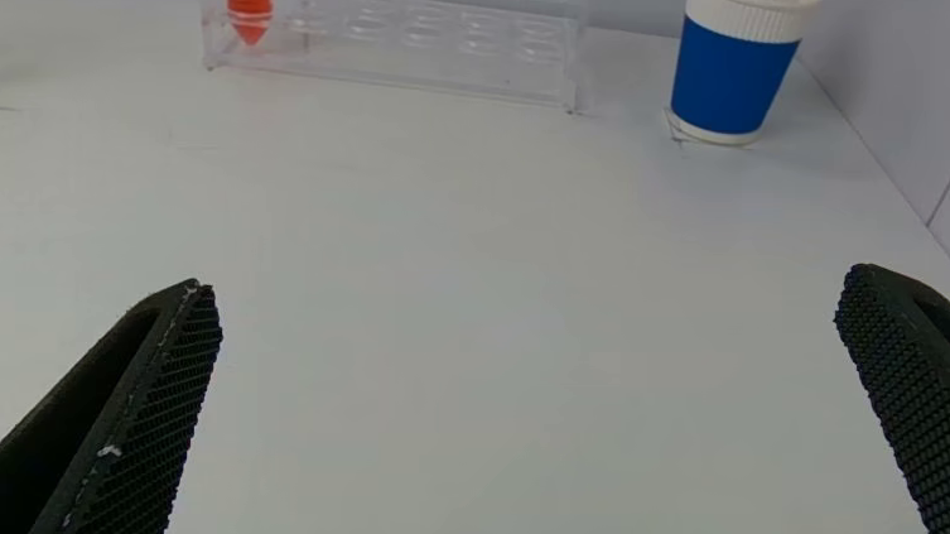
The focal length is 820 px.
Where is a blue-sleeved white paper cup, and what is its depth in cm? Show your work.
Location: (742, 29)
Edges: (682, 39), (786, 69)
Size in pixels = √((786 − 682)² + (69 − 39)²) = 108 px
Real size ≈ 6.2 cm
Depth = focal length × real size ÷ size in pixels = 820 × 6.2 ÷ 108 = 47.1 cm
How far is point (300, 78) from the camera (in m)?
0.515
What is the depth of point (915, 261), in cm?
42.6
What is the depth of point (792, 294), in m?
0.389
